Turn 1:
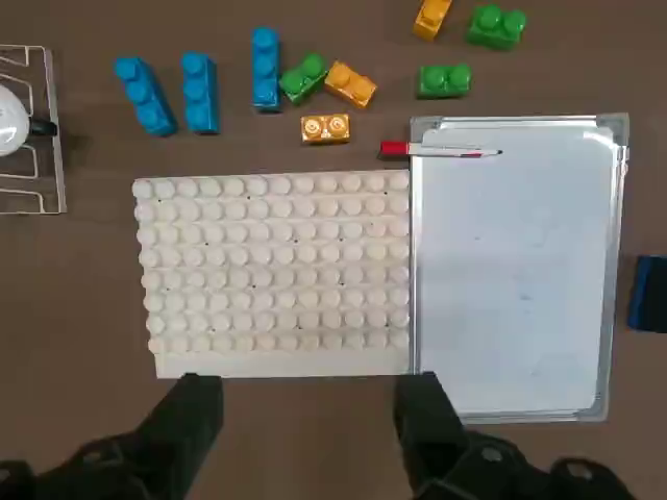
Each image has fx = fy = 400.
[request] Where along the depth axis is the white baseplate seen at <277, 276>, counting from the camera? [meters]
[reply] ~0.562 m
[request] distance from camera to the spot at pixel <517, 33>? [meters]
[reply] ~0.498 m
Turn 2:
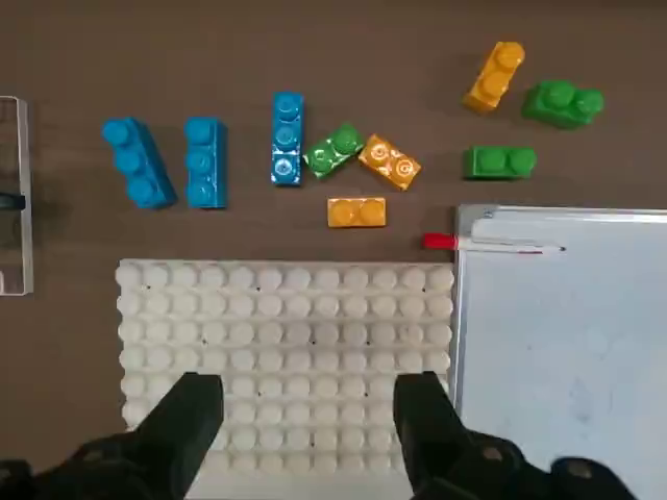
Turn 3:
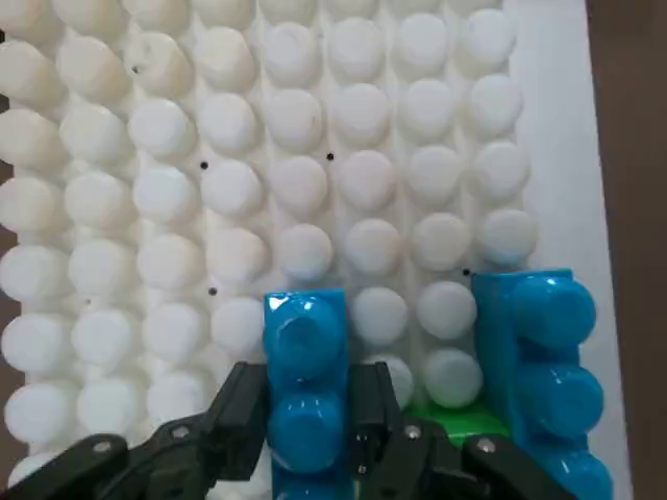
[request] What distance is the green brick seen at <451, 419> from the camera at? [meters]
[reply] ~0.177 m
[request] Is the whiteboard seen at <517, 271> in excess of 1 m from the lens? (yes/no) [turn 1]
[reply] no
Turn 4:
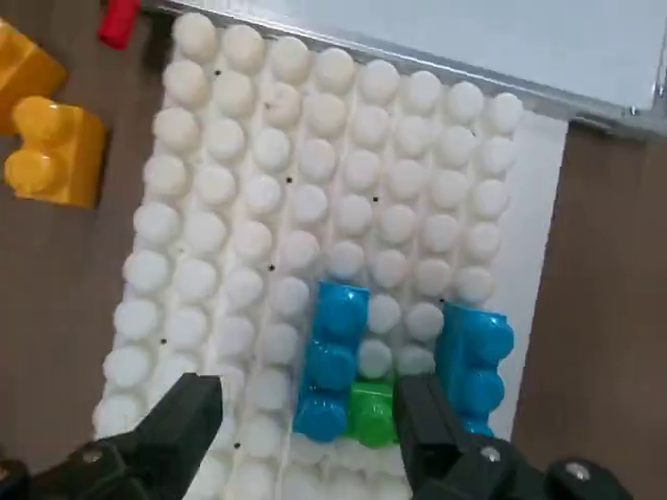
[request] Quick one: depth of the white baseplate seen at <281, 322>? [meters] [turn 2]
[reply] ~0.456 m
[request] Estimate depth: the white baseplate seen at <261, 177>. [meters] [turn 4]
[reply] ~0.265 m
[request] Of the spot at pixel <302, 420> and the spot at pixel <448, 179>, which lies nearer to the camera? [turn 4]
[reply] the spot at pixel <302, 420>
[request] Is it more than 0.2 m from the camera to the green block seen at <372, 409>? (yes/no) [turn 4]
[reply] yes
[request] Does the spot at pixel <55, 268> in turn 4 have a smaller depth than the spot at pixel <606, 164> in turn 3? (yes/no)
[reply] no
